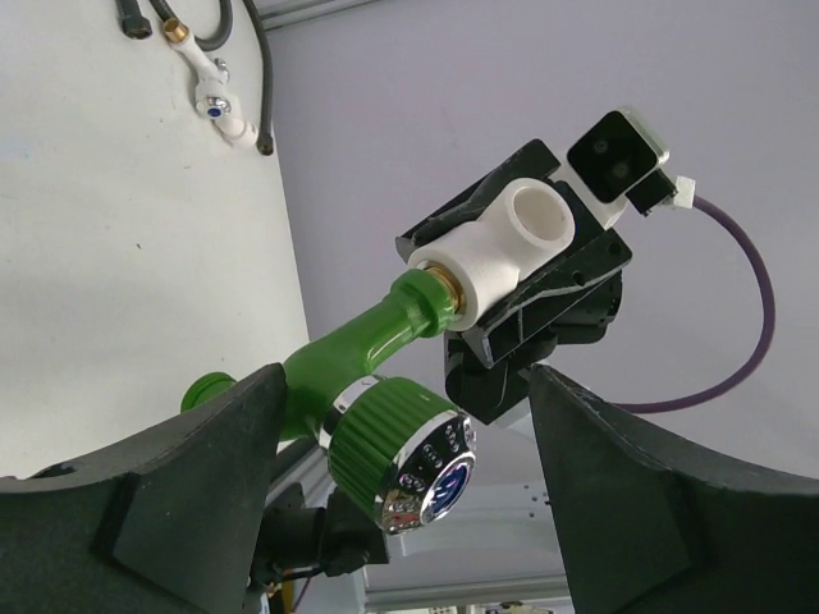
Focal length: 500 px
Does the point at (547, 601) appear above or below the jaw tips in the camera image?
Below
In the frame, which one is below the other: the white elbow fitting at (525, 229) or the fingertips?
The fingertips
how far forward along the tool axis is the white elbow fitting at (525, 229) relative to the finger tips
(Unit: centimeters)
Approx. 7.0 cm
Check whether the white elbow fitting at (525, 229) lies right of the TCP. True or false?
True
